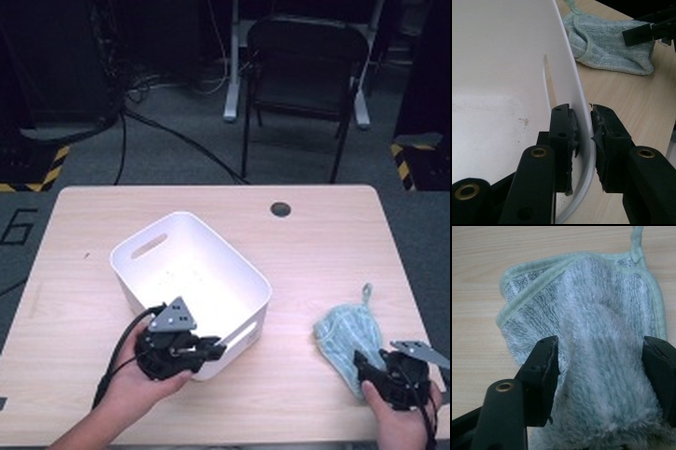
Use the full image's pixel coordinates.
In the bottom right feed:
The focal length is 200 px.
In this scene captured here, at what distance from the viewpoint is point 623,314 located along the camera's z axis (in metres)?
0.137

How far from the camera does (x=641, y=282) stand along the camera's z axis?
0.472ft

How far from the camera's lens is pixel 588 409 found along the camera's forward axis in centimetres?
8.0

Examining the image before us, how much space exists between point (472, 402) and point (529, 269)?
11.0 cm

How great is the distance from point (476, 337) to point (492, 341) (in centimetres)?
1.8

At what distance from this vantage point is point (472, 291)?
22.4 centimetres

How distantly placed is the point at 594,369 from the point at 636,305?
76 millimetres

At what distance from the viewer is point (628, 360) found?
0.287ft

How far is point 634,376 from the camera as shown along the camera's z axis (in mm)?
83

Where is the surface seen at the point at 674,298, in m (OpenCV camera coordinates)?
(0.092, -0.033, 0.161)

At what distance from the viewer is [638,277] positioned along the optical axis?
14.6 centimetres

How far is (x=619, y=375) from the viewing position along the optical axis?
0.083 meters

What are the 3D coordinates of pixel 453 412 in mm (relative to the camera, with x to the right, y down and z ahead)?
(-80, 55, 154)

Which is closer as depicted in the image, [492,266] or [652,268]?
[652,268]

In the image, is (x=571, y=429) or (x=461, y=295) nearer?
(x=571, y=429)

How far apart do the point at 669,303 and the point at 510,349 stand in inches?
5.21

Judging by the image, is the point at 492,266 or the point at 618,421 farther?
the point at 492,266
